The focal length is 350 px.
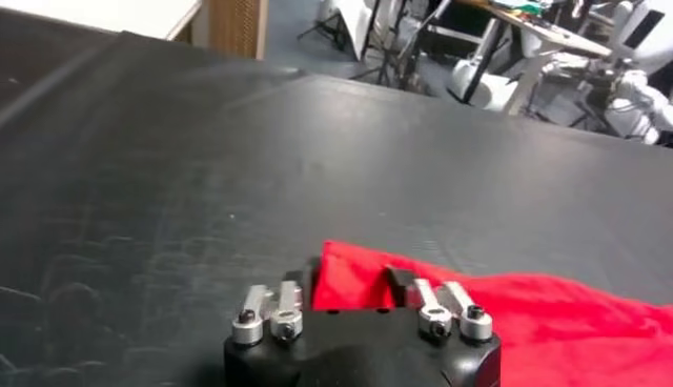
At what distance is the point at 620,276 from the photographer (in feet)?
1.042

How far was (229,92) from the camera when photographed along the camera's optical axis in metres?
0.386

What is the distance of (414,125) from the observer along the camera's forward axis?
0.440m

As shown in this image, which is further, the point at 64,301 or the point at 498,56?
the point at 498,56

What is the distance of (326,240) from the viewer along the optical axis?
25.5 centimetres

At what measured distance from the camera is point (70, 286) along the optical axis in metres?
0.183

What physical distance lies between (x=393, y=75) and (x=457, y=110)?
2152 mm

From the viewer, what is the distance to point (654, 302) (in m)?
0.302

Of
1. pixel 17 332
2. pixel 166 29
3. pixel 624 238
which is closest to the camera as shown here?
pixel 17 332

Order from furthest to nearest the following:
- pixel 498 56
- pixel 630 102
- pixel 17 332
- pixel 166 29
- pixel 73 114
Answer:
pixel 498 56
pixel 630 102
pixel 166 29
pixel 73 114
pixel 17 332

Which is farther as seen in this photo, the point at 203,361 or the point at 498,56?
the point at 498,56

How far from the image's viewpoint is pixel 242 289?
208mm

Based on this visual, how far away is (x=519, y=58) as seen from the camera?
263.9 cm

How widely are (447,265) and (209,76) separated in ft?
1.086

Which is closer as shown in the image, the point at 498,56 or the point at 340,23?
the point at 498,56

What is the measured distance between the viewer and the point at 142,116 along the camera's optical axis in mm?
314

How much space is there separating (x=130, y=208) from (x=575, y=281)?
357 millimetres

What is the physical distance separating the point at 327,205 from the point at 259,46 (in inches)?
27.87

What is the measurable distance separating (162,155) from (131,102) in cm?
8.9

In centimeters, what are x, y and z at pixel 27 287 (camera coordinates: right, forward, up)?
(-16.0, 17.7, -4.8)

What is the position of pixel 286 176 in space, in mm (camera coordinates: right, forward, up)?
(-44, 301, 16)

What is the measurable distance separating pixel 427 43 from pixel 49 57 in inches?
151.22

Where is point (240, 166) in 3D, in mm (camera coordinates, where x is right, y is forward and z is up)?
(-82, 295, 24)
